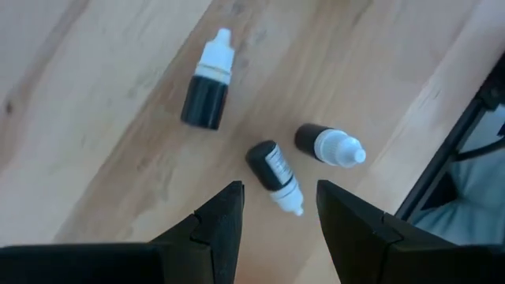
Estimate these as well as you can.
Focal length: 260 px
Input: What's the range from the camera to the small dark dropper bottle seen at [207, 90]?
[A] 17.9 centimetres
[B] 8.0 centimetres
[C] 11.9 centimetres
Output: C
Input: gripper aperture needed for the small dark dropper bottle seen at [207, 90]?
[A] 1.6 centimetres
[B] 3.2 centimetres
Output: A
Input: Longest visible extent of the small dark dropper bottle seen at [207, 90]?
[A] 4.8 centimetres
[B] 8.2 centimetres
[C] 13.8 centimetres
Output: A
